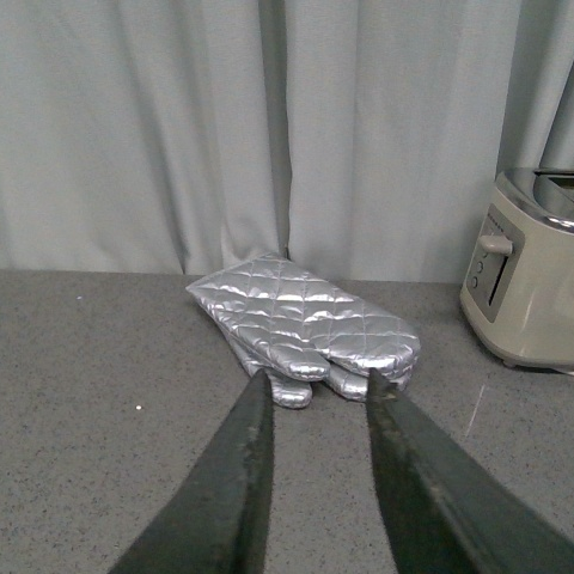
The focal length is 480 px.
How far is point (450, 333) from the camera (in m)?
0.591
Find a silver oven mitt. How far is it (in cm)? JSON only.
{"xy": [288, 323], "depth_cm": 54.1}
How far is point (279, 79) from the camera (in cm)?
55.4
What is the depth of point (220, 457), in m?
0.072
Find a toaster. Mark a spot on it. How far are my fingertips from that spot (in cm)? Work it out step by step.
Where the fingertips would meet: pixel (314, 380), depth ≈ 10.2 cm
Toaster: pixel (555, 289), depth ≈ 46.3 cm
Forward = object depth - fingertip depth = 46.3 - 10.2 = 36.1 cm
Right of the fingertips ≈ 27.2 cm
Down from the fingertips ≈ -2.2 cm
Total distance = √(forward² + right² + down²) = √(36.1² + 27.2² + (-2.2)²) = 45.3 cm
